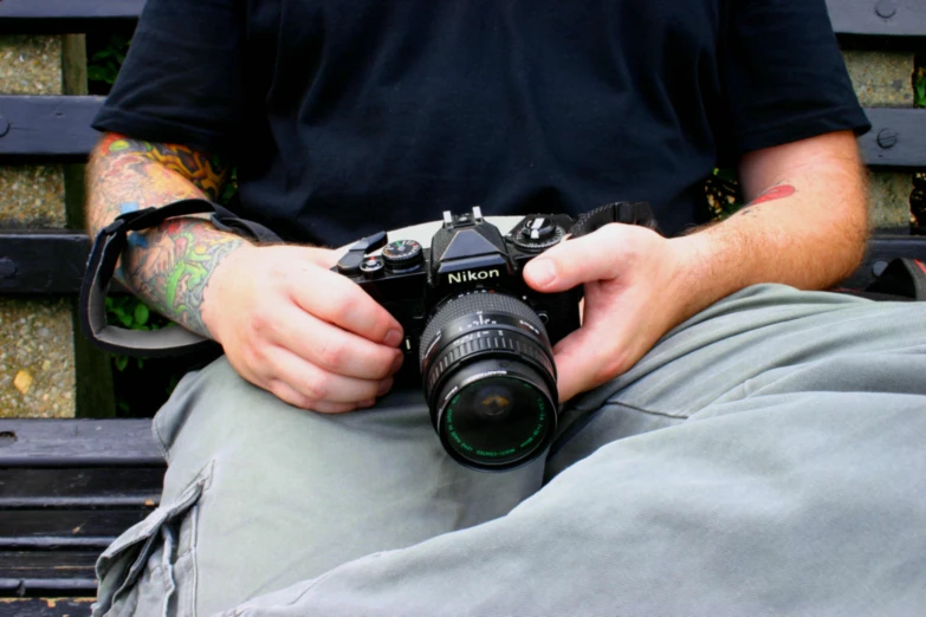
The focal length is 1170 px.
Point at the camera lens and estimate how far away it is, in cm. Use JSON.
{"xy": [490, 380], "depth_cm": 59.8}
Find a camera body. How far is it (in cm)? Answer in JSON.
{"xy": [460, 273], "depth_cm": 65.7}
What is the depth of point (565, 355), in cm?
66.8
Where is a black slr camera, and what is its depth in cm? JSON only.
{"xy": [480, 325], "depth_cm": 61.2}
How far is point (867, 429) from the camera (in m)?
0.517
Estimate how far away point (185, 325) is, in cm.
77.5
